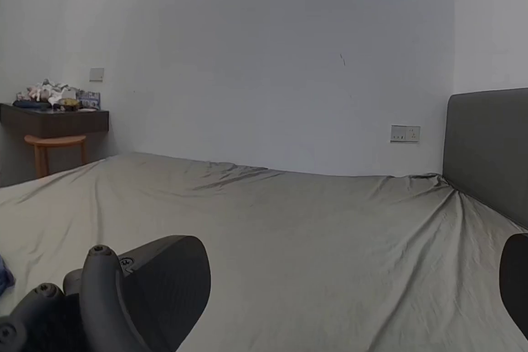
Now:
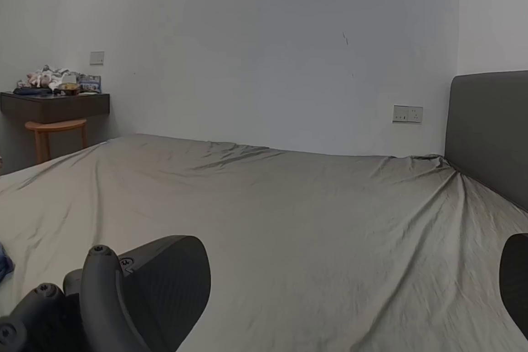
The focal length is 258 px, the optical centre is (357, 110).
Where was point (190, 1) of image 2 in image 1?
[189, 21]
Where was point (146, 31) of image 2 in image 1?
[146, 50]
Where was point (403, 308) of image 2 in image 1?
[402, 326]
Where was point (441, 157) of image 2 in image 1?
[439, 175]
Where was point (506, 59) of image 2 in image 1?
[502, 77]
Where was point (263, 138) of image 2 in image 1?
[261, 159]
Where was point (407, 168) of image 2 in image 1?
[405, 187]
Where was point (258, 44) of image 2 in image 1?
[256, 65]
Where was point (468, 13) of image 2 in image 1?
[463, 32]
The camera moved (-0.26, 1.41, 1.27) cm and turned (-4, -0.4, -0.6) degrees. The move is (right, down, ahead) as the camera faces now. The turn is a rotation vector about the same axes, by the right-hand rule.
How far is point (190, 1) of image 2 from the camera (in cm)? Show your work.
Same point in image 1: (189, 21)
Lens distortion: too large to triangulate
Estimated depth ≈ 126.6 cm
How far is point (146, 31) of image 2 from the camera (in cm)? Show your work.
Same point in image 1: (146, 50)
Lens distortion: too large to triangulate
Estimated depth ≈ 124.0 cm
